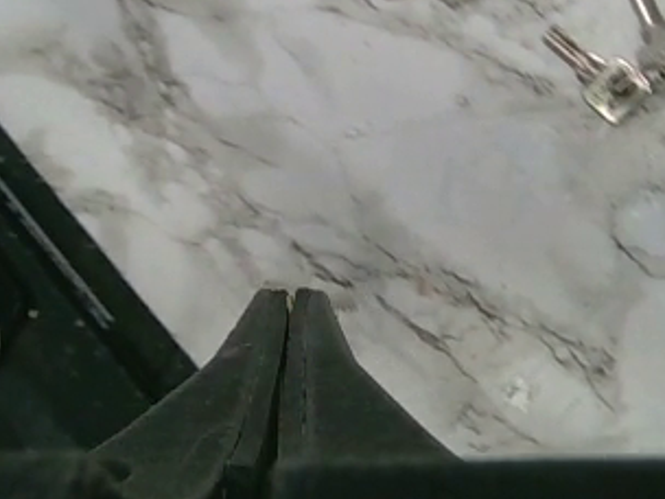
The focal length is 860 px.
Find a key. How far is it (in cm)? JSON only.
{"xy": [617, 90], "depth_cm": 28.1}
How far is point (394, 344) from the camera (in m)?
0.312
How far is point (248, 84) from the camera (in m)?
0.351
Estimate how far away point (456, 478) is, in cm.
3.3
